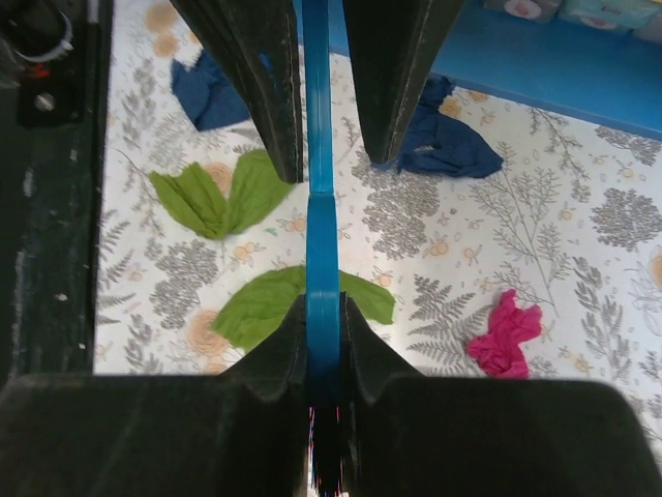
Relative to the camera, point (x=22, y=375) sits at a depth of 36.9 centimetres.
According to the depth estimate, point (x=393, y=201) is 38.2 centimetres from the camera.
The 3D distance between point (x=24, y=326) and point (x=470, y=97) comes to 48.4 centimetres.
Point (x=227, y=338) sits 35.7 centimetres from the camera.
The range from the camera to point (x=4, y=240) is 40.1 centimetres.
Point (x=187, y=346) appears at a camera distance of 36.4 centimetres.
